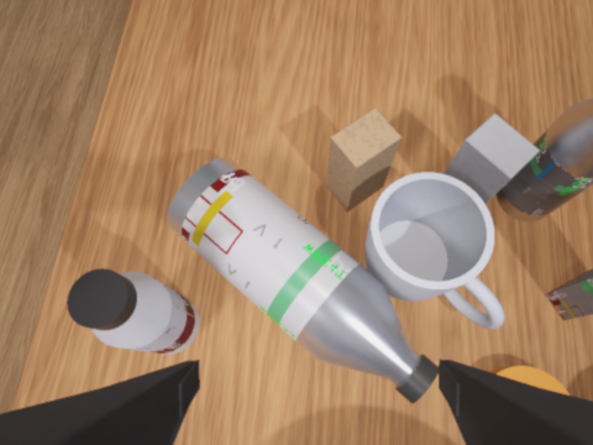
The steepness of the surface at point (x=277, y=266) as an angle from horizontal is 15 deg.
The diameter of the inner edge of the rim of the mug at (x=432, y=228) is 70 millimeters.
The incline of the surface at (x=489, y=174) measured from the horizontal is 90 deg.
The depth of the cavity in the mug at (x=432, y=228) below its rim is 73 millimeters.
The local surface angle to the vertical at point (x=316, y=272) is 82 deg.
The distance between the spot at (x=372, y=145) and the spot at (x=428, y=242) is 108 millimeters.
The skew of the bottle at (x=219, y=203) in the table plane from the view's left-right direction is 42 deg.
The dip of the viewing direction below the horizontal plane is 71 deg.
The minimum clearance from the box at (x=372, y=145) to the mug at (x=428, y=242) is 20 millimeters.
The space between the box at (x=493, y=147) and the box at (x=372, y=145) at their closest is 40 millimeters.
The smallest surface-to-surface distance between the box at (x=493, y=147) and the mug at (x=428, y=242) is 13 millimeters.
